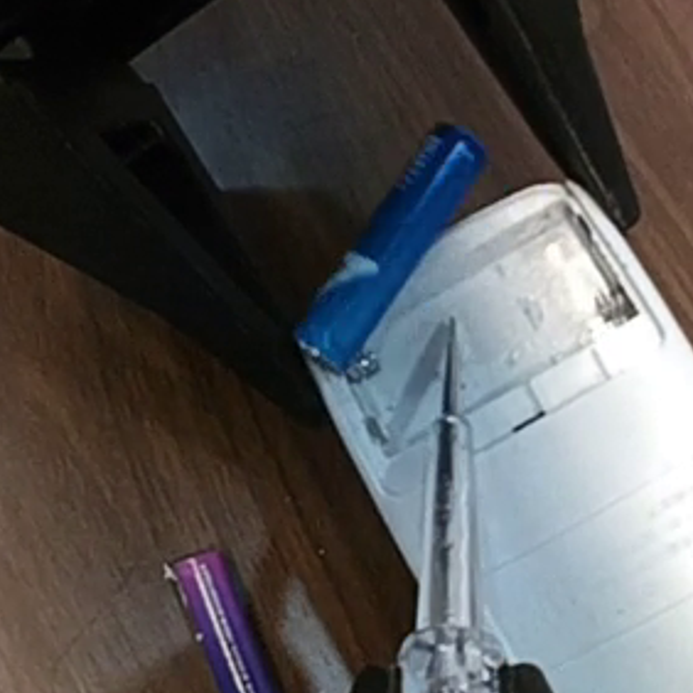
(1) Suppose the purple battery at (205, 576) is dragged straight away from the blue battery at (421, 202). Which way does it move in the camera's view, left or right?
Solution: left
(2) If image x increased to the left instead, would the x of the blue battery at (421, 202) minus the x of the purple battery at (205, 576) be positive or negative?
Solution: negative
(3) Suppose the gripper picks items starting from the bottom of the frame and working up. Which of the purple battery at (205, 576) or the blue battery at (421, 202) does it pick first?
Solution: the purple battery
